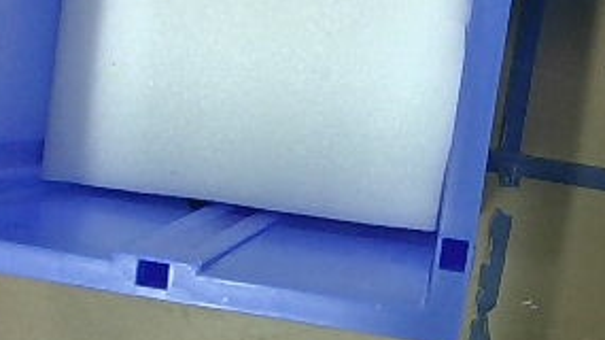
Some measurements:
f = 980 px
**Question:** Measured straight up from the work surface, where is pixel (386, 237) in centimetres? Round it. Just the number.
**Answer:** 3

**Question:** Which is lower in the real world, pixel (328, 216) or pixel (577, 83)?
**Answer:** pixel (577, 83)

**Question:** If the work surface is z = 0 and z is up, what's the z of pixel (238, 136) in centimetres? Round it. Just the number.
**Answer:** 3

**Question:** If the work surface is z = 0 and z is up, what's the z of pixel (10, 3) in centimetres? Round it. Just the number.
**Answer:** 8

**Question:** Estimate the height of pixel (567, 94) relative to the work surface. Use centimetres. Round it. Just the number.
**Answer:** 0

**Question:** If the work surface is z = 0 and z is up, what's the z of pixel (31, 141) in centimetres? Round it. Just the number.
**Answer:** 5

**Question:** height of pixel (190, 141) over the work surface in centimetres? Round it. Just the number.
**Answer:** 3

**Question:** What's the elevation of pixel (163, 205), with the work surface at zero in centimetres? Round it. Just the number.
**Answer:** 4

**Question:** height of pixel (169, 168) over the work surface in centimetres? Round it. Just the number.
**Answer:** 3

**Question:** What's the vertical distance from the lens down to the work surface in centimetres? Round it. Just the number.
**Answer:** 44

